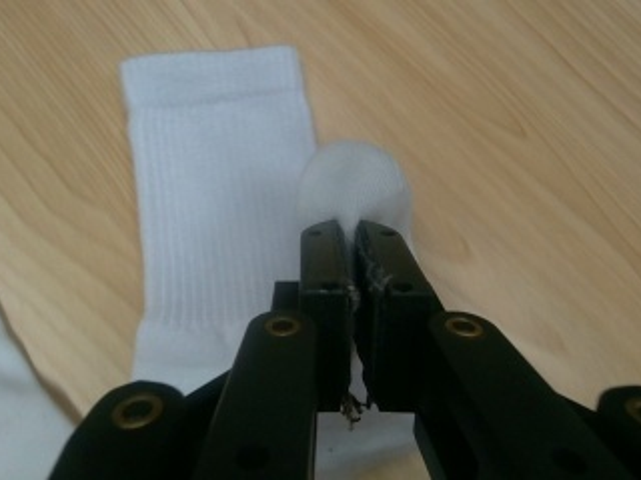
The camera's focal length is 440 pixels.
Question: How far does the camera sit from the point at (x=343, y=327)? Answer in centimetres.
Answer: 7.9

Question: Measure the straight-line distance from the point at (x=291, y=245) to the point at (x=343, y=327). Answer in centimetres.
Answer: 8.6

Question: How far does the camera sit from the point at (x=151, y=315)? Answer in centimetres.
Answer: 14.7

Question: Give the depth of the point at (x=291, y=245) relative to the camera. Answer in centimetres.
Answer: 16.2

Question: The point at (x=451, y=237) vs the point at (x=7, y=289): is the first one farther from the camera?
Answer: Yes

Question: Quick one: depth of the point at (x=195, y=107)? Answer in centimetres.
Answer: 17.1

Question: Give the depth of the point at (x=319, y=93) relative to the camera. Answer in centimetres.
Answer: 18.4

